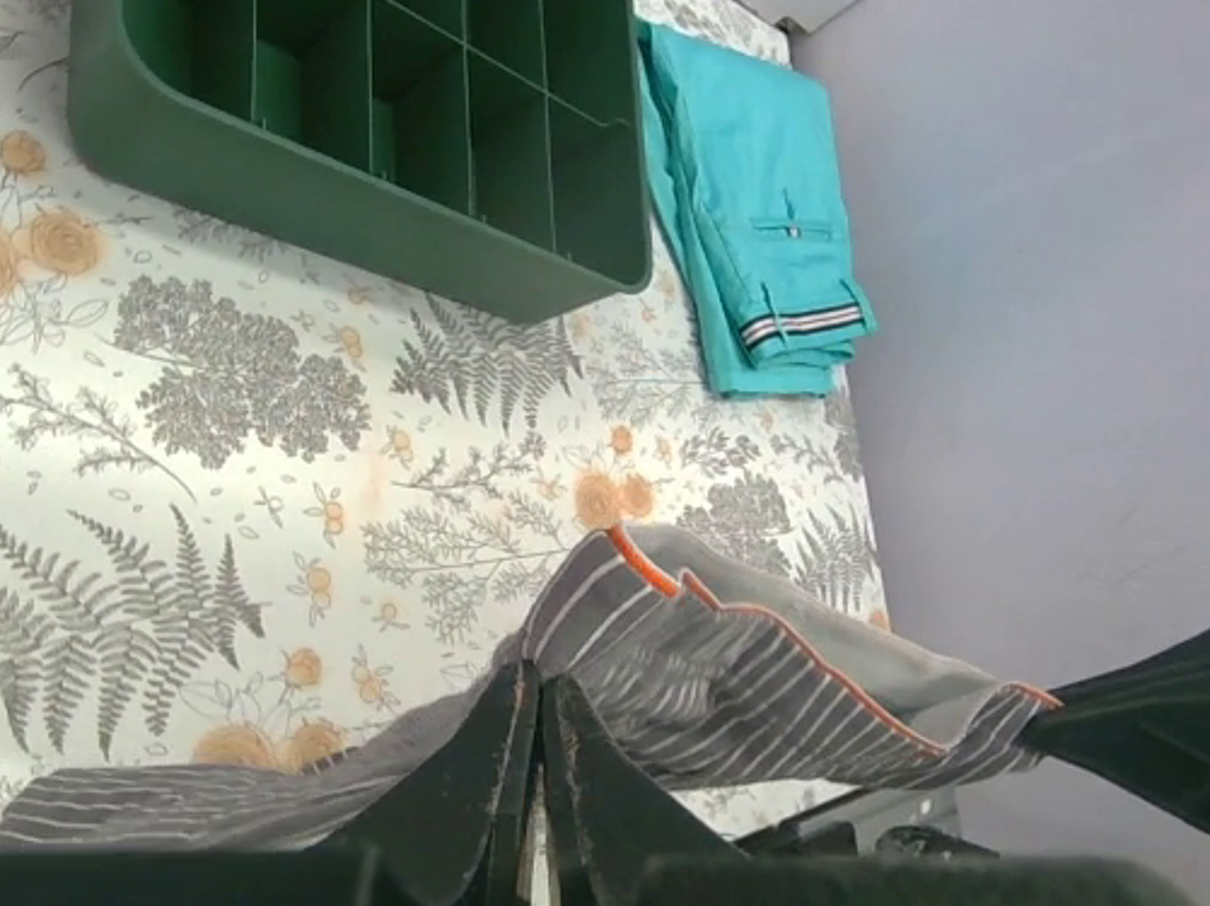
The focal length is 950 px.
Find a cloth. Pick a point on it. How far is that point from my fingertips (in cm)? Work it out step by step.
Where the fingertips would meet: pixel (537, 686), depth ~ 14.9 cm
Cloth: pixel (740, 129), depth ~ 76.4 cm
Ahead = object depth - fingertip depth = 76.4 - 14.9 = 61.5 cm
Right of the fingertips ~ 15.9 cm
Down from the fingertips ~ -37.7 cm
Straight-line distance = sqrt(ahead**2 + right**2 + down**2) = sqrt(61.5**2 + 15.9**2 + (-37.7)**2) = 73.9 cm
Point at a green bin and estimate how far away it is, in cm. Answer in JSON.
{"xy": [428, 134], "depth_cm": 50.7}
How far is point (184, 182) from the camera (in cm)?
41.8
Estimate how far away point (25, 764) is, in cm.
36.1
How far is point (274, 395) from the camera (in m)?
0.46
